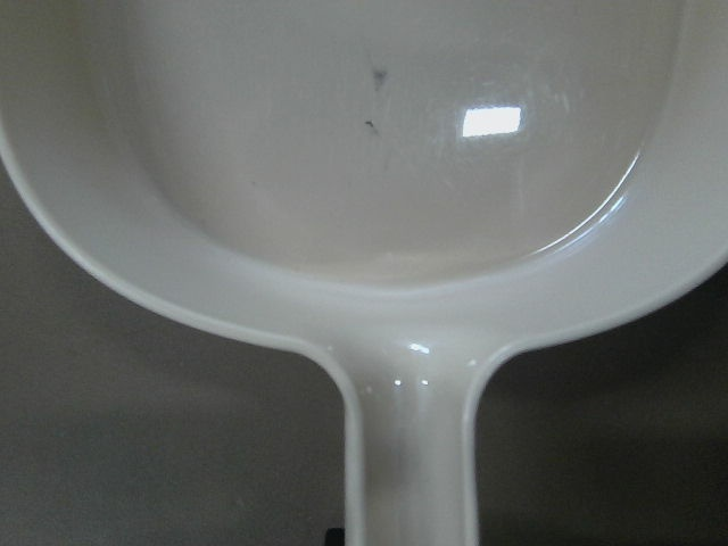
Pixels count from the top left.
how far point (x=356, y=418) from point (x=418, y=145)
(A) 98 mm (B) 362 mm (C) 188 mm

(A) 98 mm

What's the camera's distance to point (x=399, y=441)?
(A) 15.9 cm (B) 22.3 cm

(A) 15.9 cm

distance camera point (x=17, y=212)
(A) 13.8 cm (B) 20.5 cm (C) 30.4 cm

(B) 20.5 cm

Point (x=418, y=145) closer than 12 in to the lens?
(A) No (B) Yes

(B) Yes

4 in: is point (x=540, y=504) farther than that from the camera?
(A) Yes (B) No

(A) Yes

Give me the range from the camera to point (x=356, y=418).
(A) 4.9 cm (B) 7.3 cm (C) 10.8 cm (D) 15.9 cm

(D) 15.9 cm

